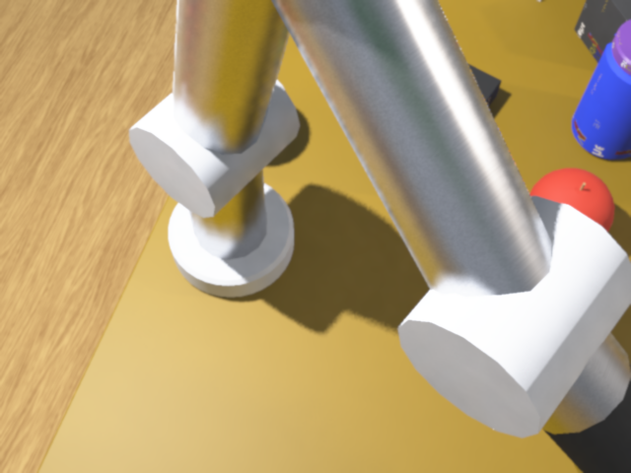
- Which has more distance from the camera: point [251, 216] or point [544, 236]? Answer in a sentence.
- Point [251, 216] lies farther out.
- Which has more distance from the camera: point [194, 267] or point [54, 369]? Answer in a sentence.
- Point [54, 369] lies farther out.
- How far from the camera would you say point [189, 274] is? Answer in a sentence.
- The camera is 784 millimeters from point [189, 274].
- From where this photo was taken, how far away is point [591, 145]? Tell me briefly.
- 874 millimeters from the camera.
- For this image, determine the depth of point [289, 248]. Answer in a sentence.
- The camera is 796 millimeters from point [289, 248].
